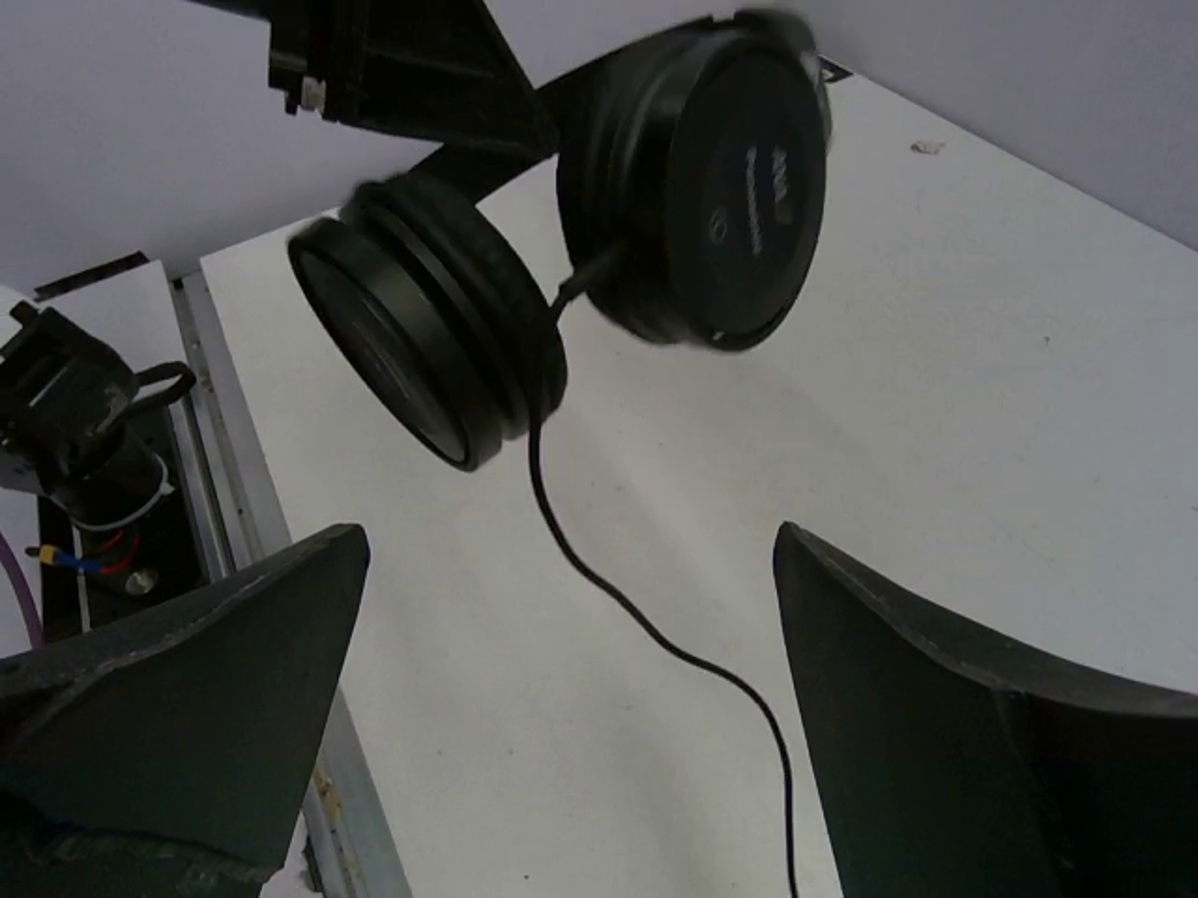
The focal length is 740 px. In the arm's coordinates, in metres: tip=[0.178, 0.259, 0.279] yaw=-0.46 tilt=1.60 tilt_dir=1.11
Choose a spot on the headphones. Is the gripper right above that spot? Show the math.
Headphones: pixel (697, 131)
Going straight down, the gripper lands at: (630, 855)
Gap right in the picture ≈ 0.029 m
Gap up in the picture ≈ 0.060 m
Picture right, in the arm's axes = (cos(yaw), sin(yaw)) = (cos(-0.46), sin(-0.46)) = (0.896, -0.444)
Picture up, in the arm's axes = (-sin(yaw), cos(yaw)) = (0.444, 0.896)
Move = gap right * picture right + gap up * picture up = 0.029 * (0.896, -0.444) + 0.060 * (0.444, 0.896) = (0.053, 0.041) m
Goal = tip + move = (0.178, 0.259) + (0.053, 0.041) = (0.231, 0.300) m
Length of the move = sqrt(0.053^2 + 0.041^2) = 0.067 m
Lined up (within 0.02 m)? 0.067 >= 0.02, so no
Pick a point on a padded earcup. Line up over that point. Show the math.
Padded earcup: pixel (468, 244)
Going straight down, the gripper lands at: (630, 855)
Gap right in the picture ≈ -0.019 m
Gap up in the picture ≈ 0.052 m
Picture right, in the arm's axes = (cos(yaw), sin(yaw)) = (cos(-0.46), sin(-0.46)) = (0.896, -0.444)
Picture up, in the arm's axes = (-sin(yaw), cos(yaw)) = (0.444, 0.896)
Move = gap right * picture right + gap up * picture up = -0.019 * (0.896, -0.444) + 0.052 * (0.444, 0.896) = (0.006, 0.055) m
Goal = tip + move = (0.178, 0.259) + (0.006, 0.055) = (0.184, 0.314) m
Length of the move = sqrt(0.006^2 + 0.055^2) = 0.055 m
Lined up before the move (within 0.02 m)? 0.055 >= 0.02, so no
